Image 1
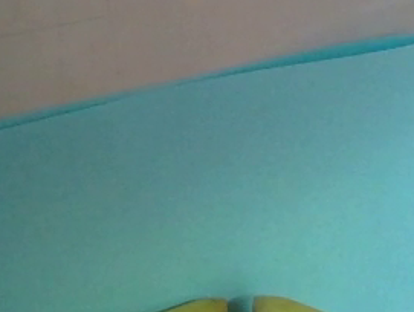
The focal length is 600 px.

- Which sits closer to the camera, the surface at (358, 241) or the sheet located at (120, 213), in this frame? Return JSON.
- {"value": "sheet located at (120, 213)"}
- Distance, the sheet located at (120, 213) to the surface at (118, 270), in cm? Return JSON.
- {"value_cm": 0.8}
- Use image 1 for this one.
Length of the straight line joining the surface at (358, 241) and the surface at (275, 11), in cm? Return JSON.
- {"value_cm": 4.7}
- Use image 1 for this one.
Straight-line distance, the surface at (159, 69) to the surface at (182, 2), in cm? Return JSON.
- {"value_cm": 0.9}
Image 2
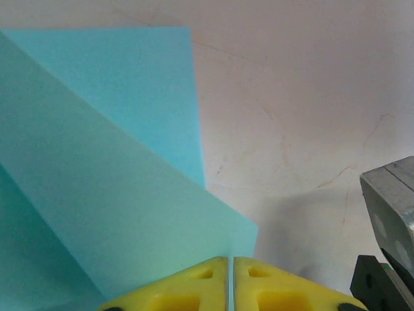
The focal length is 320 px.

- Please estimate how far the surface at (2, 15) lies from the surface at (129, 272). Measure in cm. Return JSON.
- {"value_cm": 6.8}
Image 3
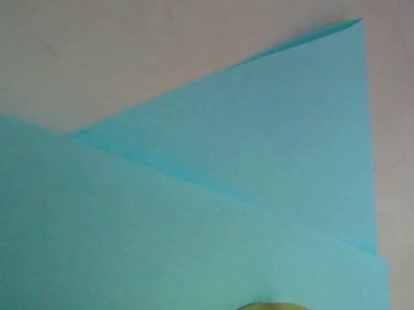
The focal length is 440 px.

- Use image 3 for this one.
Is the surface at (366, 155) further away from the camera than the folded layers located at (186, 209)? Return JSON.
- {"value": true}
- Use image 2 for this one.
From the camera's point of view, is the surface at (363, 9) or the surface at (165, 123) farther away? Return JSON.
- {"value": "surface at (363, 9)"}
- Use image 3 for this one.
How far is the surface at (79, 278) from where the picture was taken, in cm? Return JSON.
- {"value_cm": 6.6}
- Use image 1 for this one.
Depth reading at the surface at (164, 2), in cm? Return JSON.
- {"value_cm": 7.5}
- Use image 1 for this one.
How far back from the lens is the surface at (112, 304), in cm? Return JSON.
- {"value_cm": 8.4}
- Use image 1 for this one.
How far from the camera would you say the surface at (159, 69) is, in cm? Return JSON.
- {"value_cm": 7.7}
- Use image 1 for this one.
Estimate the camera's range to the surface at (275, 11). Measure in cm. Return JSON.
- {"value_cm": 8.4}
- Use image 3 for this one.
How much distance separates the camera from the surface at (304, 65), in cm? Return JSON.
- {"value_cm": 8.1}
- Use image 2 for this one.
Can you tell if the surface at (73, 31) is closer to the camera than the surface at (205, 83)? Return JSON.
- {"value": true}
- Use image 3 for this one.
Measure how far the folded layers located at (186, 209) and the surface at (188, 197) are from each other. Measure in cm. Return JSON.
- {"value_cm": 0.2}
